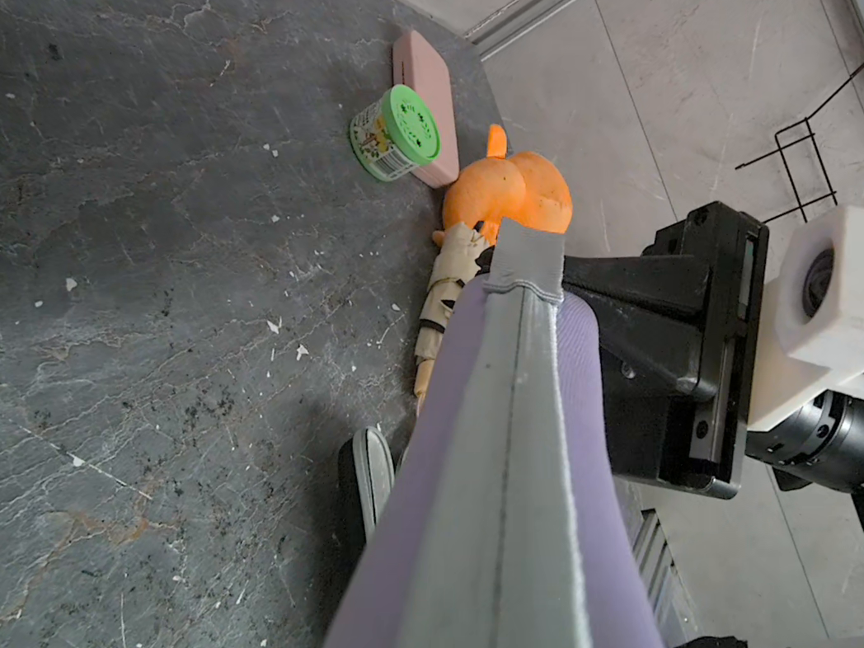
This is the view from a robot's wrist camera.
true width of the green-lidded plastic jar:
3.1 in
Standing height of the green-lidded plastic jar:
2.0 in
